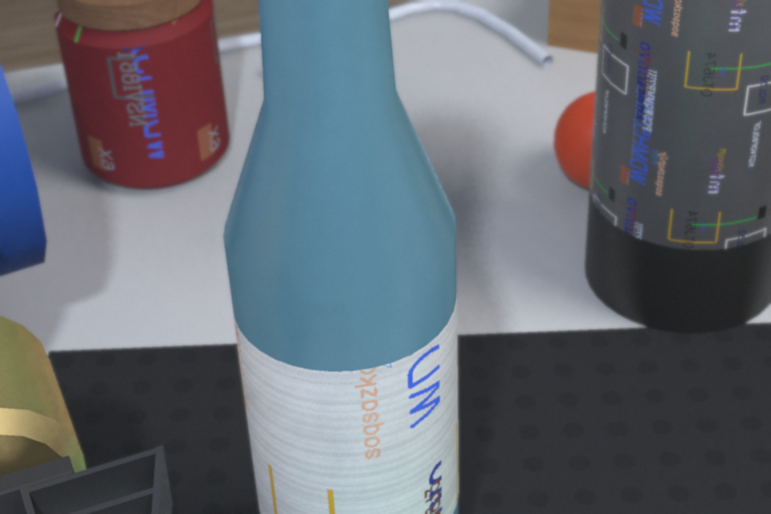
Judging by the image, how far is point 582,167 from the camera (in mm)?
587

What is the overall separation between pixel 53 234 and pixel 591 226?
227mm

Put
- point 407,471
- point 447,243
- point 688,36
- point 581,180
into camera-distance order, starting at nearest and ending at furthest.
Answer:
point 447,243, point 407,471, point 688,36, point 581,180

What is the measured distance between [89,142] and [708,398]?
0.285 metres

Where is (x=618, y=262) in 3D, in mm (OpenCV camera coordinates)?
(88, 2, 529)

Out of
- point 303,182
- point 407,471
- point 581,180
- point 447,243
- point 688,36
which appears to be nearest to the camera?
point 303,182

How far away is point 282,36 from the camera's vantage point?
0.315 meters

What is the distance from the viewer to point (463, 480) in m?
0.478

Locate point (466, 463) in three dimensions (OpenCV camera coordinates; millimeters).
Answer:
(28, 71, 484)

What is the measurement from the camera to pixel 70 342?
21.35 inches

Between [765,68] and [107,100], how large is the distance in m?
0.272

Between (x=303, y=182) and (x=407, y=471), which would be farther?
(x=407, y=471)

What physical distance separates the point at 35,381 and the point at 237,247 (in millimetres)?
59

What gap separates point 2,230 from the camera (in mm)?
441

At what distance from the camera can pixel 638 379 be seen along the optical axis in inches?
20.23

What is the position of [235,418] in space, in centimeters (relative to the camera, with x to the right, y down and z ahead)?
(-5.4, 5.8, 50.5)

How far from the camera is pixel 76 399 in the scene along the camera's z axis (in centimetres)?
51.6

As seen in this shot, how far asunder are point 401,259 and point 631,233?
0.644 ft

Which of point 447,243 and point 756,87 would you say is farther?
point 756,87

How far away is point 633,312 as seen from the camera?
536 millimetres

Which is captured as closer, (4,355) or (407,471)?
(4,355)

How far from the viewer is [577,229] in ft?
1.927

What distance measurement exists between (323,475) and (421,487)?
3.0 cm
